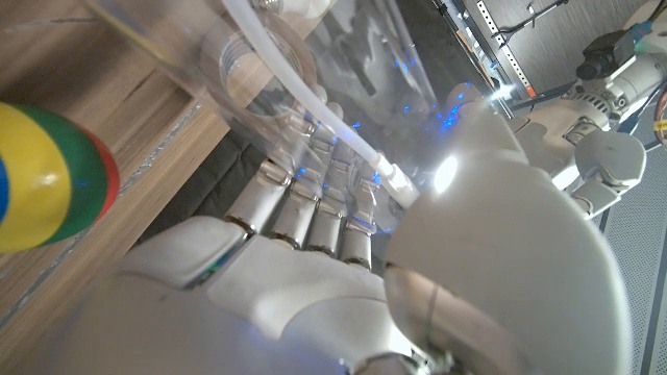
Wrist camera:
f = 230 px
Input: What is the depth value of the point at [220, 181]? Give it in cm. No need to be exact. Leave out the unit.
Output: 54
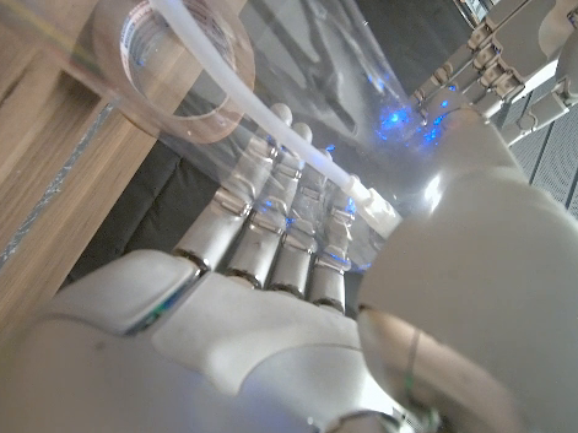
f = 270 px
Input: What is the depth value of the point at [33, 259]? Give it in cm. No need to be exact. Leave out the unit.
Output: 33
